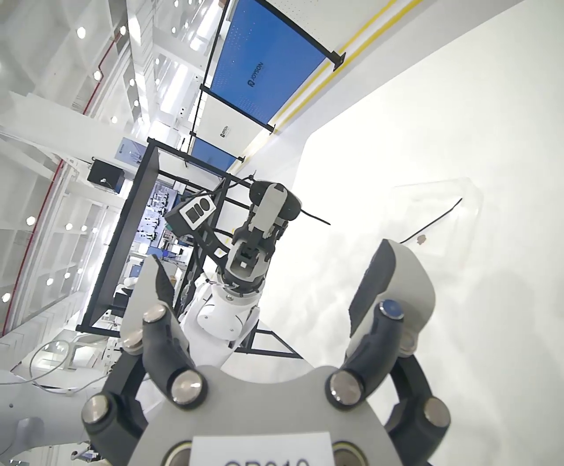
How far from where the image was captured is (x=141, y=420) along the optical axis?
0.218 feet

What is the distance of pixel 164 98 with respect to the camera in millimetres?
4375

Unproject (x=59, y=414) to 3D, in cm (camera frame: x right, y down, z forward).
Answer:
(-38.2, 30.7, 35.9)

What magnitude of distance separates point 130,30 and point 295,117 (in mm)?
3155

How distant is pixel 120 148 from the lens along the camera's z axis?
12.333 ft

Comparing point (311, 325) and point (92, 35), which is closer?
point (311, 325)

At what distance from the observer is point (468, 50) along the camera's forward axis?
0.282 meters

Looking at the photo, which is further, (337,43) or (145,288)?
(337,43)

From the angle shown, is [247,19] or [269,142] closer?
[247,19]

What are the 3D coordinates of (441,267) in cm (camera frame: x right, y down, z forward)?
(21.3, 3.1, 25.3)

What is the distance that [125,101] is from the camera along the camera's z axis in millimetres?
4013

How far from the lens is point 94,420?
5.9cm

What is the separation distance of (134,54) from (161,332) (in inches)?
209.49

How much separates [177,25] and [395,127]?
5.045m

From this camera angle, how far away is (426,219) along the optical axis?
0.285 m

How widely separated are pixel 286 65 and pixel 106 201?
4.089m

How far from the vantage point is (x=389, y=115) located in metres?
0.407
